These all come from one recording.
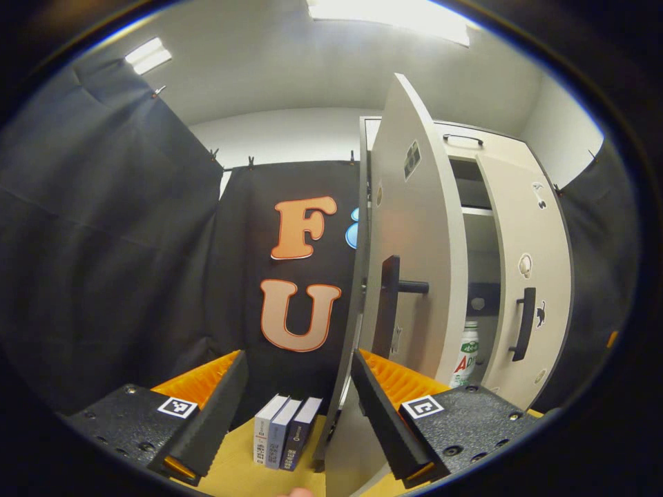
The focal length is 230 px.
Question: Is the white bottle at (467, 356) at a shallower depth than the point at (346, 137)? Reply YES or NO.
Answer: YES.

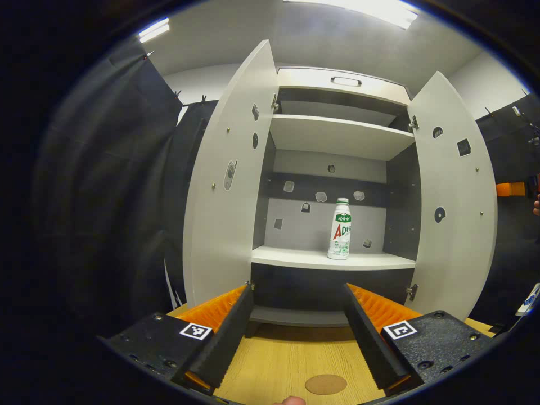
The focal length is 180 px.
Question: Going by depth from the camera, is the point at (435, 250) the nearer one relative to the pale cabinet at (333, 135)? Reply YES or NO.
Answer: YES.

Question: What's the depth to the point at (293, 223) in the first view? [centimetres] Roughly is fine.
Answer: Roughly 96 cm.

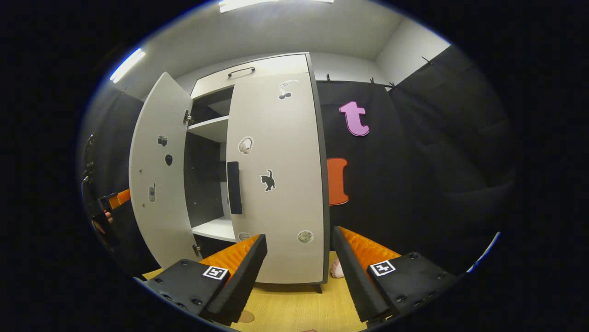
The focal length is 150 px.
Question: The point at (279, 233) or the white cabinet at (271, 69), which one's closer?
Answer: The point at (279, 233).

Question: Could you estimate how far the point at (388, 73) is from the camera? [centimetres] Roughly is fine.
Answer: Roughly 121 cm.

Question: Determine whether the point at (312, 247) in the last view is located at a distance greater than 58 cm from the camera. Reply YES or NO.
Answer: NO.

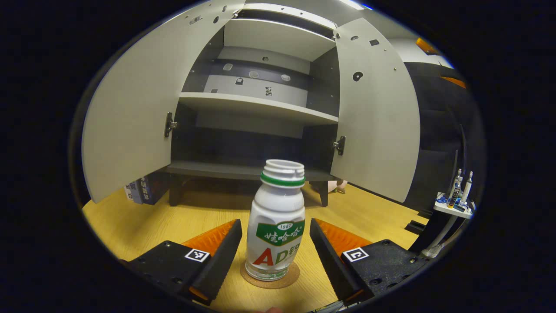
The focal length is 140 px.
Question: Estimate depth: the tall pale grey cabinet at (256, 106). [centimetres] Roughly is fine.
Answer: Roughly 37 cm.

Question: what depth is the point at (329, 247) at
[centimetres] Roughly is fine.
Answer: Roughly 8 cm.

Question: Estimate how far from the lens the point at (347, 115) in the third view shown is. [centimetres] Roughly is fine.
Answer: Roughly 88 cm.

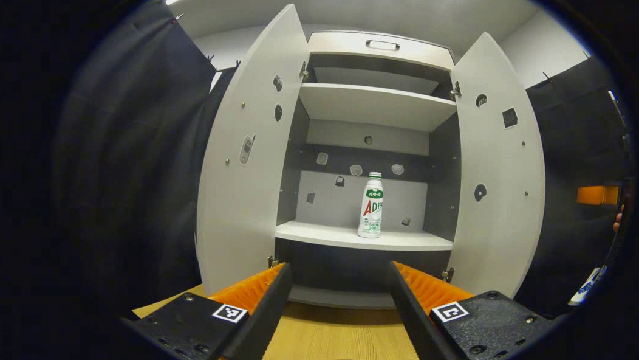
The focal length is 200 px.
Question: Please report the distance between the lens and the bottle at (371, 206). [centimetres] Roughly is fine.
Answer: Roughly 51 cm.

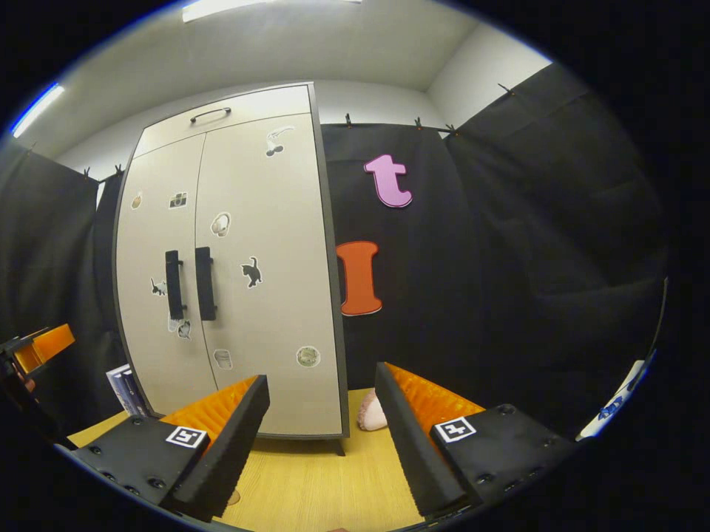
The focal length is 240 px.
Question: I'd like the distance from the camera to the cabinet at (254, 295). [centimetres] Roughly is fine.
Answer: Roughly 38 cm.

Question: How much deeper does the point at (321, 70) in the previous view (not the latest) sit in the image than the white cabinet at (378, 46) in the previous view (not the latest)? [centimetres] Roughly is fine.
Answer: Roughly 14 cm.

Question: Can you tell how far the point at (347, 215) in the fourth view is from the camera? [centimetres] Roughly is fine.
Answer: Roughly 40 cm.

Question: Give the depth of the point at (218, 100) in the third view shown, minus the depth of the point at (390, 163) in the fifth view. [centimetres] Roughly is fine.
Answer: -16 cm.

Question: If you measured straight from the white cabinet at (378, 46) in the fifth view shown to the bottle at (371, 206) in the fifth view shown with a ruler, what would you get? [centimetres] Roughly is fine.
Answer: Roughly 59 cm.

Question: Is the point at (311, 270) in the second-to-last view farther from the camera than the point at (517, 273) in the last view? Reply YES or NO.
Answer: NO.

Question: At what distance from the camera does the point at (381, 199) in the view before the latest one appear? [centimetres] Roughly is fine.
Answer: Roughly 51 cm.

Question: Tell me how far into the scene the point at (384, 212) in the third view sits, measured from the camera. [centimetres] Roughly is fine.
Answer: Roughly 82 cm.

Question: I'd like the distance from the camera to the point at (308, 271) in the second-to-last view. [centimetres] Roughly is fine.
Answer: Roughly 65 cm.

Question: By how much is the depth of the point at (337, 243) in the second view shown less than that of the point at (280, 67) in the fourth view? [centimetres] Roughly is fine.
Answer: 8 cm.

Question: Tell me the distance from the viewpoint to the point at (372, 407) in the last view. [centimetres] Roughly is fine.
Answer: Roughly 60 cm.

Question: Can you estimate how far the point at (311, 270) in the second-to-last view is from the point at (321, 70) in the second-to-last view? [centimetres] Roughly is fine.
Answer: Roughly 85 cm.

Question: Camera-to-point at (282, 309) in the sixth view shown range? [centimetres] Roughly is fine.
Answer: Roughly 39 cm.

